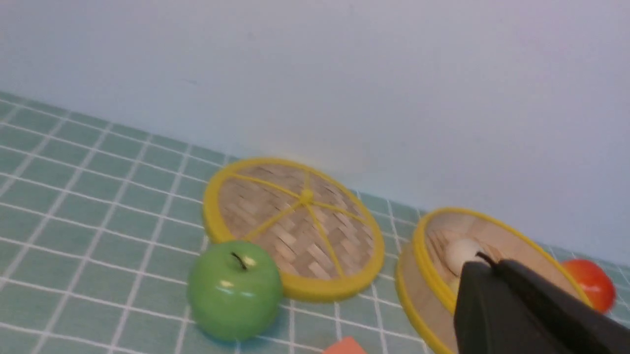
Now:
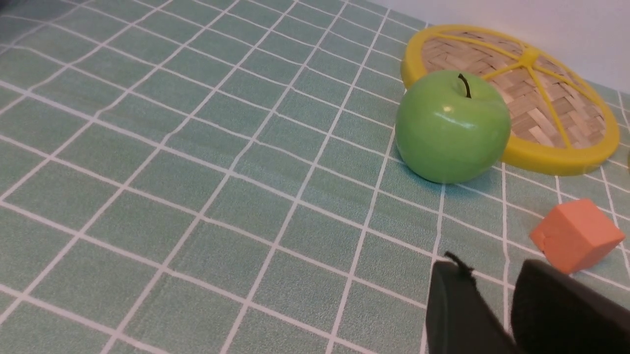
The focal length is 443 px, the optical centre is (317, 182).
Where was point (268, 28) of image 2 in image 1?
[64, 189]
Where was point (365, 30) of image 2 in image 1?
[168, 173]
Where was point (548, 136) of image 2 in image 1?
[325, 269]
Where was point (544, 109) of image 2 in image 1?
[320, 243]
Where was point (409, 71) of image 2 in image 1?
[207, 220]
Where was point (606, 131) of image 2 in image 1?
[371, 250]
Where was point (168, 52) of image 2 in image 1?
out of view
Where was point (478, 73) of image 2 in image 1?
[265, 216]
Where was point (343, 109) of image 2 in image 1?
[143, 273]
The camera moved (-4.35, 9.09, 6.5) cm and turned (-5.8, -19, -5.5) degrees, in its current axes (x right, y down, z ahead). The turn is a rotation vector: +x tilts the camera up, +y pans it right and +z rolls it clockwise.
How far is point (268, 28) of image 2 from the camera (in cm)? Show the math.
Match in image 1: (64, 189)
Lens distortion: small
Without the rotation = (64, 189) rotated by (5.8, 19, 5.5) degrees = (235, 130)
Parallax in y = 130 - 28 = 102 px
Pixels from centre = 130 - 182 = -52 px
Depth = (focal length · move down - pixels from centre · move ahead) / parallax = (443 · 9.09 - (-52) · 6.5) / 102 = (4026.87 - (-338)) / 102 = 4364.87 / 102 = 42.8 cm
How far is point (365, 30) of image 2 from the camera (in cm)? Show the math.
Match in image 1: (168, 173)
Lens distortion: small
Without the rotation = (168, 173) rotated by (5.8, 19, 5.5) degrees = (323, 122)
Parallax in y = 122 - 30 = 92 px
Pixels from centre = 122 - 182 = -60 px
Depth = (focal length · move down - pixels from centre · move ahead) / parallax = (443 · 9.09 - (-60) · 6.5) / 92 = (4026.87 - (-390)) / 92 = 4416.87 / 92 = 48.0 cm
